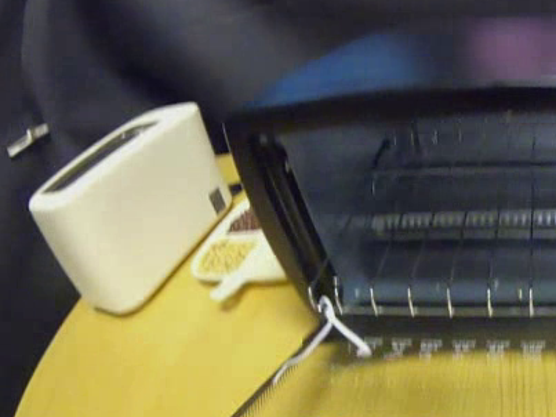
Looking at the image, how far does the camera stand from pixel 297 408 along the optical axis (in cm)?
29.2

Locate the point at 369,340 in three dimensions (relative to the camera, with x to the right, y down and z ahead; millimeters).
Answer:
(60, 104, 300)

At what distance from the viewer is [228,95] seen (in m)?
0.828

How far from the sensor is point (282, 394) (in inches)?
12.12

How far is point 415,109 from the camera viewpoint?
190 mm

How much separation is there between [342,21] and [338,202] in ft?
1.644

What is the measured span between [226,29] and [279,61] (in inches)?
5.15

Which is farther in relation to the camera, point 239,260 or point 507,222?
point 239,260

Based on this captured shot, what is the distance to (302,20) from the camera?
0.709m

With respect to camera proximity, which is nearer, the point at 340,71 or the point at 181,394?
the point at 340,71

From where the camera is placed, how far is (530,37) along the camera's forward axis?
0.245 meters

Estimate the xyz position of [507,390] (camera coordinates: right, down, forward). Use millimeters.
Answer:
(132, 128, 228)

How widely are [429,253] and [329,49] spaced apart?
51.8 centimetres

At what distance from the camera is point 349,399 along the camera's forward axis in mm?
279

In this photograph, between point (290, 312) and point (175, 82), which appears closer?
point (290, 312)

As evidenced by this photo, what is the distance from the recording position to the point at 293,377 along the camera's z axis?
1.040ft

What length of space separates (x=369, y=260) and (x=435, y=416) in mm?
146

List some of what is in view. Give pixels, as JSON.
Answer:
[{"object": "white toaster", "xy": [130, 205]}, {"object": "black toaster oven", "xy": [548, 211]}, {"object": "wire rack", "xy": [507, 301]}]
